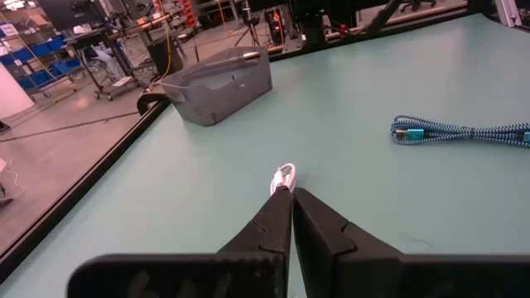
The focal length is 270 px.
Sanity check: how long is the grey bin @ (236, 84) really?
0.217 m
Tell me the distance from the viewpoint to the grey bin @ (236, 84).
0.547 m
